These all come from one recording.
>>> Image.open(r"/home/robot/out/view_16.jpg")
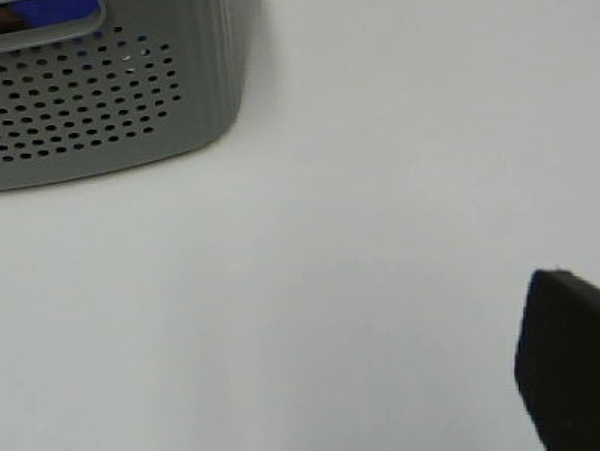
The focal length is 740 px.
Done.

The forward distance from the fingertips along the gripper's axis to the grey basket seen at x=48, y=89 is 272 mm.
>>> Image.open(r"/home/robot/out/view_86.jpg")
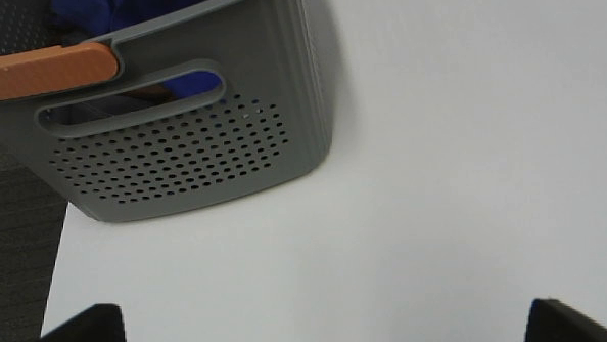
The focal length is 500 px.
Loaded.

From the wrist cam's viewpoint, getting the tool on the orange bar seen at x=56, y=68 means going up.
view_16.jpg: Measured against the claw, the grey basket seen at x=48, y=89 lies left.
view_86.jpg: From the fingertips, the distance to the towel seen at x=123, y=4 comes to 430 mm.
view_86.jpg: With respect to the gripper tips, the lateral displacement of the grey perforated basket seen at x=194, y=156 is 95 mm to the left.
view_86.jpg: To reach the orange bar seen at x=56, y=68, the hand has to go left.
